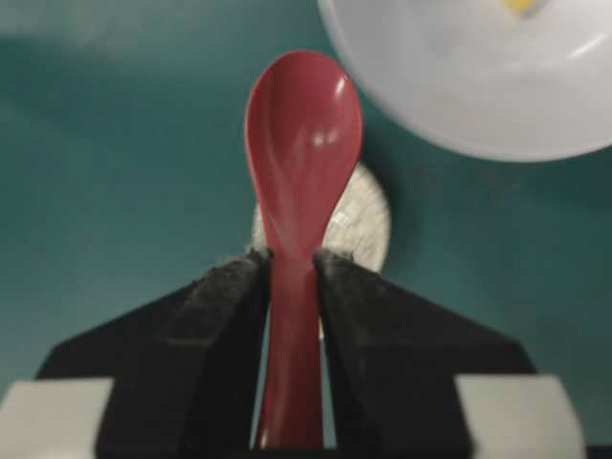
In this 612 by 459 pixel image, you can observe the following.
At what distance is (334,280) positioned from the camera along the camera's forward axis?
0.414ft

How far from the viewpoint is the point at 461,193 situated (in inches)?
11.56

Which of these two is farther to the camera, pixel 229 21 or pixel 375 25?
pixel 229 21

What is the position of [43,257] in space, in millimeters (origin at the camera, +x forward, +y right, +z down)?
(348, -145, 10)

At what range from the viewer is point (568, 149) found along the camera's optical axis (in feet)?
0.714

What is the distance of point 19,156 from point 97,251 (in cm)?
7.0

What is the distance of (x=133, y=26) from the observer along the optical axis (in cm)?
32.2

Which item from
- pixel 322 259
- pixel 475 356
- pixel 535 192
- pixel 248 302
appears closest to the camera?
pixel 475 356

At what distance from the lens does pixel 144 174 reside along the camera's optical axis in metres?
0.329

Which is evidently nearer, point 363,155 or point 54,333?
point 363,155

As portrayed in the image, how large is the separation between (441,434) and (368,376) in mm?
13

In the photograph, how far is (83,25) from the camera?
0.328m

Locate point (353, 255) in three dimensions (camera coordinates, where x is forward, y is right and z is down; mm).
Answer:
(293, 24, 8)

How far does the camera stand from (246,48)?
31.0 centimetres

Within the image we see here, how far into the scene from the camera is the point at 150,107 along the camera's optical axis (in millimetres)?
324

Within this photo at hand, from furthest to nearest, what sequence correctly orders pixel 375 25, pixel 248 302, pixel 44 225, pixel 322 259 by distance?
pixel 44 225 → pixel 375 25 → pixel 322 259 → pixel 248 302

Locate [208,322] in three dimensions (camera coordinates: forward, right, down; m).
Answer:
(0.099, -0.015, 0.013)

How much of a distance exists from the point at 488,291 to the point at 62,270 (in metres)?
0.228

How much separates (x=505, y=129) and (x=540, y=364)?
0.402 ft

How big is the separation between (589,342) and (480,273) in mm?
58

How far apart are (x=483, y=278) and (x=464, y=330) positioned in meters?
0.208

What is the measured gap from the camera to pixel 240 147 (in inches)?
12.44

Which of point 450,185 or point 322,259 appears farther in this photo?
point 450,185
